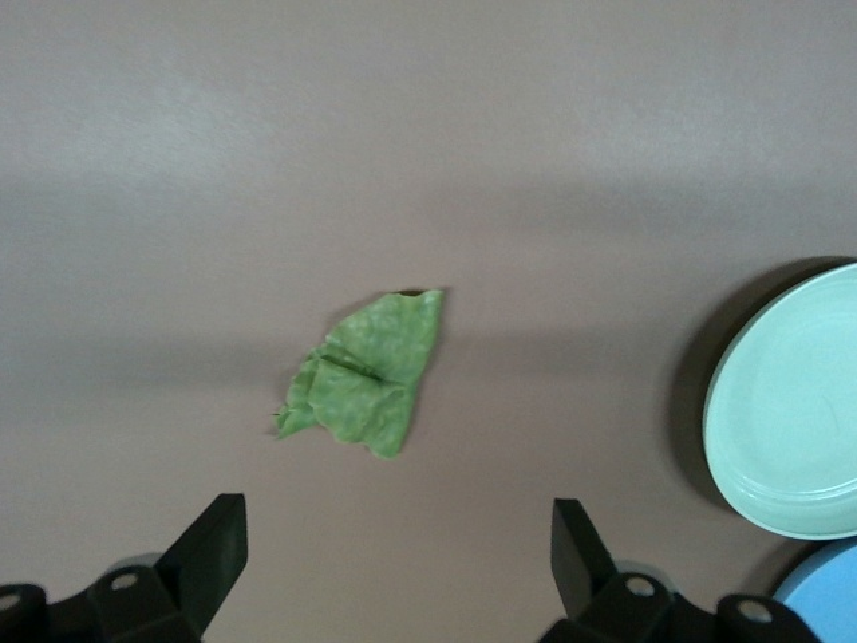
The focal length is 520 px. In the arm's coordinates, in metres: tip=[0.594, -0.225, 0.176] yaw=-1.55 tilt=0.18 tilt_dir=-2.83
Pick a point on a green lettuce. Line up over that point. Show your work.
Green lettuce: pixel (364, 375)
Spot straight below the gripper: (402, 361)
Error right in the image ≈ -0.023 m
Error up in the image ≈ -0.010 m
Image right, in the arm's axes = (cos(yaw), sin(yaw)) = (cos(-1.55), sin(-1.55)) = (0.021, -1.000)
Image up, in the arm's axes = (-sin(yaw), cos(yaw)) = (1.000, 0.021)
Move = error right × image right + error up × image up = -0.023 × (0.021, -1.000) + (-0.010) × (1.000, 0.021) = (-0.010, 0.023) m
Goal = tip + move = (0.594, -0.225) + (-0.010, 0.023) = (0.584, -0.202) m
Distance to move = √((-0.010)² + 0.023²) = 0.025 m
Lined up to begin with (within 0.02 m)? 0.025 ≥ 0.02, so no
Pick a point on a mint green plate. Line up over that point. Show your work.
Mint green plate: pixel (789, 403)
Spot straight below the gripper: (402, 361)
Error right in the image ≈ 0.256 m
Error up in the image ≈ -0.039 m
Image right, in the arm's axes = (cos(yaw), sin(yaw)) = (cos(-1.55), sin(-1.55)) = (0.021, -1.000)
Image up, in the arm's axes = (-sin(yaw), cos(yaw)) = (1.000, 0.021)
Move = error right × image right + error up × image up = 0.256 × (0.021, -1.000) + (-0.039) × (1.000, 0.021) = (-0.034, -0.257) m
Goal = tip + move = (0.594, -0.225) + (-0.034, -0.257) = (0.560, -0.482) m
Distance to move = √((-0.034)² + (-0.257)²) = 0.259 m
Lined up to begin with (within 0.02 m)? 0.259 ≥ 0.02, so no
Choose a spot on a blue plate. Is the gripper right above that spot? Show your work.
Blue plate: pixel (825, 598)
Spot straight below the gripper: (402, 361)
Error right in the image ≈ 0.316 m
Error up in the image ≈ -0.204 m
Image right, in the arm's axes = (cos(yaw), sin(yaw)) = (cos(-1.55), sin(-1.55)) = (0.021, -1.000)
Image up, in the arm's axes = (-sin(yaw), cos(yaw)) = (1.000, 0.021)
Move = error right × image right + error up × image up = 0.316 × (0.021, -1.000) + (-0.204) × (1.000, 0.021) = (-0.197, -0.320) m
Goal = tip + move = (0.594, -0.225) + (-0.197, -0.320) = (0.397, -0.545) m
Distance to move = √((-0.197)² + (-0.320)²) = 0.376 m
Lined up (within 0.02 m)? 0.376 ≥ 0.02, so no
